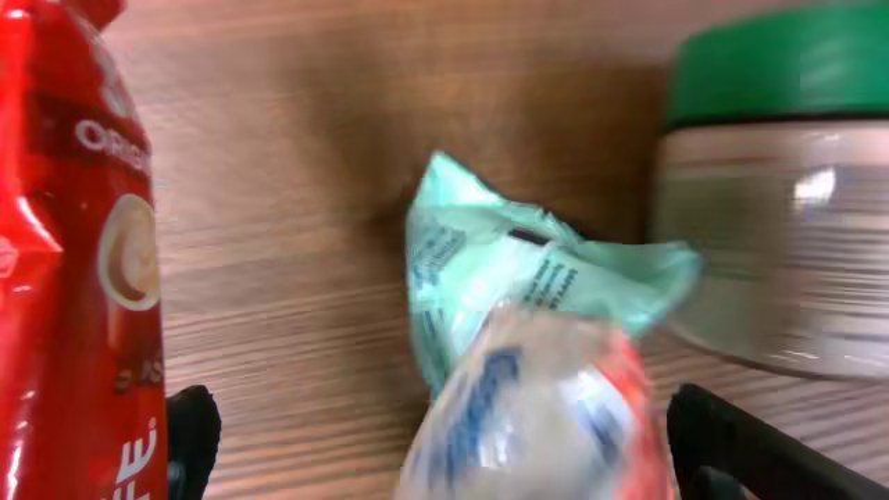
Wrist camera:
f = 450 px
Q1. In a copy of this image mirrored top-to-bottom, is the green packet at column 495, row 254 to the left or right of the green lid at column 792, row 63?
A1. Left.

Q2. If a printed copy of the photo were rotated by 180 degrees twice, where would the green lid at column 792, row 63 be, left or right?
A2. Right.

